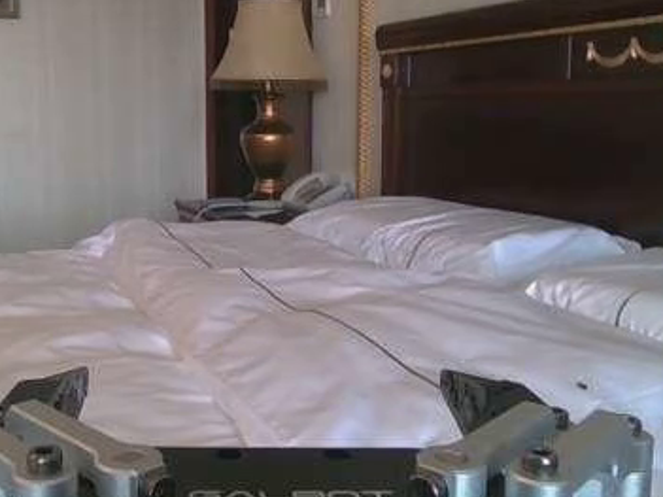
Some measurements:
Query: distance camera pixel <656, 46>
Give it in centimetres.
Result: 155.5
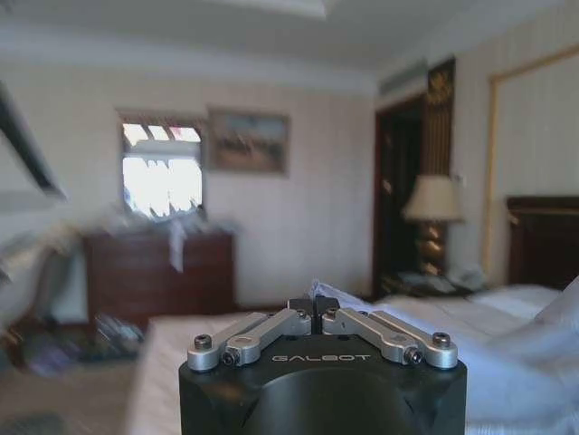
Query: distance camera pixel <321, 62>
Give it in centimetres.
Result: 358.4
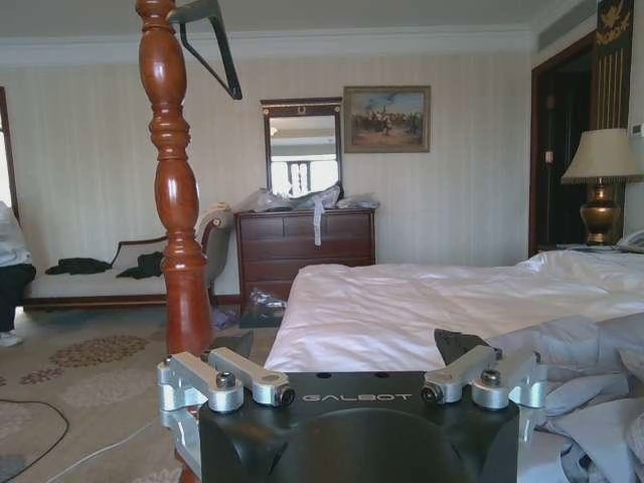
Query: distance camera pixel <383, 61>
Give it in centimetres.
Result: 370.2
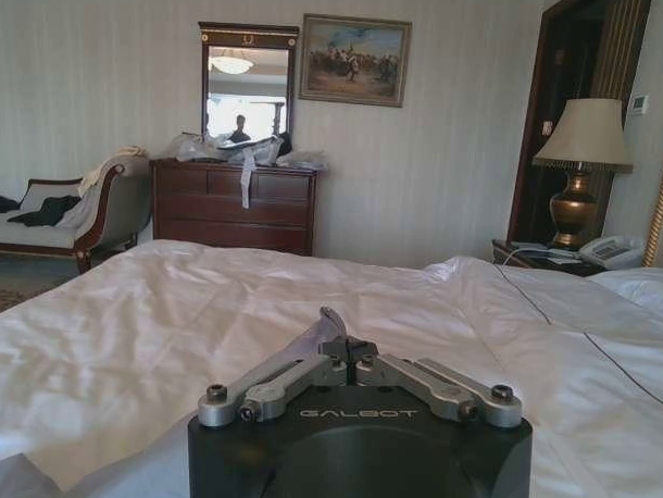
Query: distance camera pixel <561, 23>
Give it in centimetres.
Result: 305.6
